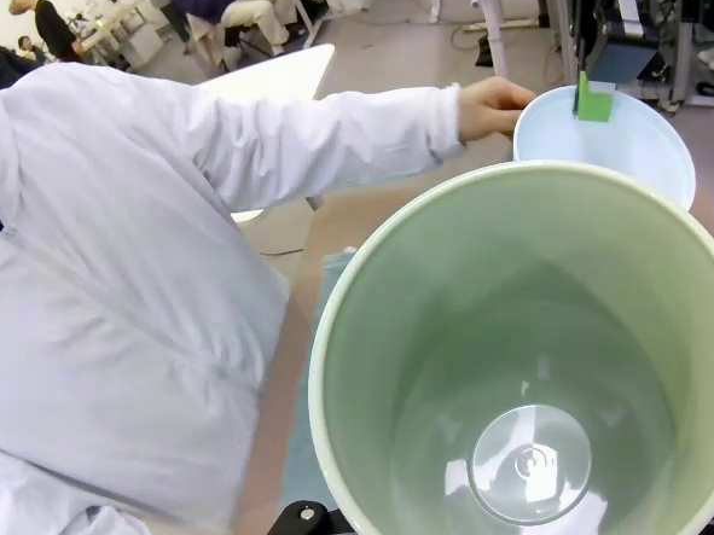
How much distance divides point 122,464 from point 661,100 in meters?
2.361

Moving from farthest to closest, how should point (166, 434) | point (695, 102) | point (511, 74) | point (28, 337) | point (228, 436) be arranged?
1. point (511, 74)
2. point (695, 102)
3. point (228, 436)
4. point (166, 434)
5. point (28, 337)

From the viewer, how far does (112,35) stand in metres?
4.371

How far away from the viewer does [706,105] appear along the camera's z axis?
158.4 centimetres

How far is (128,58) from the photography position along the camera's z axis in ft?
15.583

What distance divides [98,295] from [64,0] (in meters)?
5.441

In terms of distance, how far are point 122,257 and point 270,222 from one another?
1.747 m

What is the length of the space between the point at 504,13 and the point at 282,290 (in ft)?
9.491

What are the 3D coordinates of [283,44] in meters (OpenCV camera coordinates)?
(-0.585, -1.757, 3.105)

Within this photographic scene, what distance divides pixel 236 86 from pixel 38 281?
94.8cm

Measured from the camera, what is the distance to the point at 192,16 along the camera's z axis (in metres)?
2.909

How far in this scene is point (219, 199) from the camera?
1.552 feet

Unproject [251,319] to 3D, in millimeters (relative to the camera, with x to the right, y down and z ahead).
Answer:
(-125, 62, 509)

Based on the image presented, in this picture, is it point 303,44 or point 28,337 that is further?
point 303,44

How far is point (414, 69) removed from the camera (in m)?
2.496

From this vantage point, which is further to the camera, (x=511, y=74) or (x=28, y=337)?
(x=511, y=74)

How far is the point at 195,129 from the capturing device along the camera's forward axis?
431 mm

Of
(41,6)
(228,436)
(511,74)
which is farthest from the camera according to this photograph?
(41,6)

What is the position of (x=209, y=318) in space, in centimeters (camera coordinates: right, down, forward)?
(-15.8, 5.4, 44.9)

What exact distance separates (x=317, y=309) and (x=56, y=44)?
4273mm

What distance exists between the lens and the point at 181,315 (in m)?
0.418

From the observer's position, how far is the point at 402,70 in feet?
8.296
